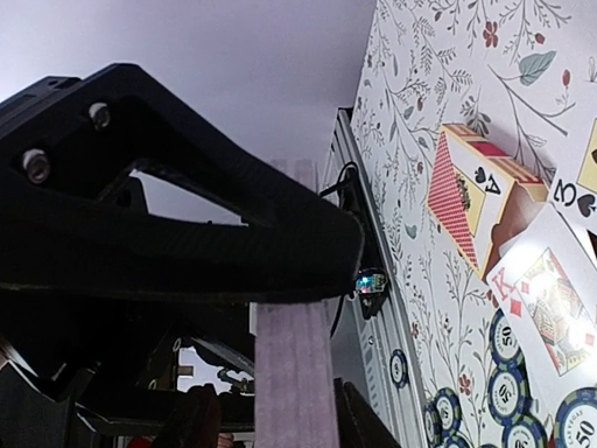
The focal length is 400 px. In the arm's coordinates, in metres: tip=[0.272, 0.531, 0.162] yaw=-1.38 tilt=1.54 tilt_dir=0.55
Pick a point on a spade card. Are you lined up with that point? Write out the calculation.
Spade card: pixel (594, 188)
Going straight down, the gripper lands at: (271, 400)
Gap right in the image ≈ 0.022 m
Gap up in the image ≈ 0.065 m
Image right, in the arm's axes = (cos(yaw), sin(yaw)) = (cos(-1.38), sin(-1.38)) = (0.190, -0.982)
Image up, in the arm's axes = (-sin(yaw), cos(yaw)) = (0.982, 0.190)
Move = gap right × image right + gap up × image up = 0.022 × (0.190, -0.982) + 0.065 × (0.982, 0.190) = (0.068, -0.009) m
Goal = tip + move = (0.272, 0.531) + (0.068, -0.009) = (0.340, 0.522) m
Length of the move = √(0.068² + (-0.009)²) = 0.069 m
Lined up (within 0.02 m)? 0.069 ≥ 0.02, so no
